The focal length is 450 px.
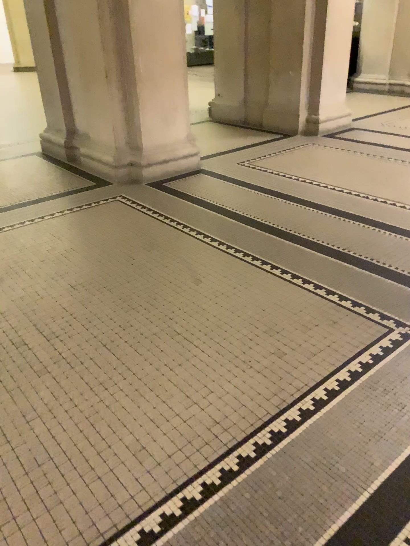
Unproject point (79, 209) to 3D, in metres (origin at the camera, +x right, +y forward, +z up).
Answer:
(-1.04, 3.74, 0.48)

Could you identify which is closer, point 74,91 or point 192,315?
point 192,315

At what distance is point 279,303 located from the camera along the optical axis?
2.38m

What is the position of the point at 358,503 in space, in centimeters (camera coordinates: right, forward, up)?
(47, 137, -72)

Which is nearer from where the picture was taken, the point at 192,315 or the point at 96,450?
the point at 96,450

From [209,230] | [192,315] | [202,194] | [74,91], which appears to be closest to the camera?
[192,315]

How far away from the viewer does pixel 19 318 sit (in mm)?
2338

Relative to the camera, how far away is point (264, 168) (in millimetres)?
4512

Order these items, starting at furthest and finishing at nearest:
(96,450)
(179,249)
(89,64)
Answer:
(89,64)
(179,249)
(96,450)

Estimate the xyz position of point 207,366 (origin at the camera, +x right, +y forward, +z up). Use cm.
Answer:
(1, 195, -43)

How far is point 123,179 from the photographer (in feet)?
14.2

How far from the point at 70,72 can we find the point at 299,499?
4.70 metres

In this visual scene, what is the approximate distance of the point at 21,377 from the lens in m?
1.94

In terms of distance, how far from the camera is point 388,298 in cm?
234

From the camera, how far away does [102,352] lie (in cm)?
207

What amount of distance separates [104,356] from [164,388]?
1.18ft

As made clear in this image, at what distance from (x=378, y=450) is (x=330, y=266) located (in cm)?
133

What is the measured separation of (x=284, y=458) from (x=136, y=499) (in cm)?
50

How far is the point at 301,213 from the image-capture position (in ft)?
11.3

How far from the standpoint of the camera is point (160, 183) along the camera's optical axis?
4.23 m

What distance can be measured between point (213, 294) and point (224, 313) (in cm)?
20

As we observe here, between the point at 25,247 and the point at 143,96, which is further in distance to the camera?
the point at 143,96

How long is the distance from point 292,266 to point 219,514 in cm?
163
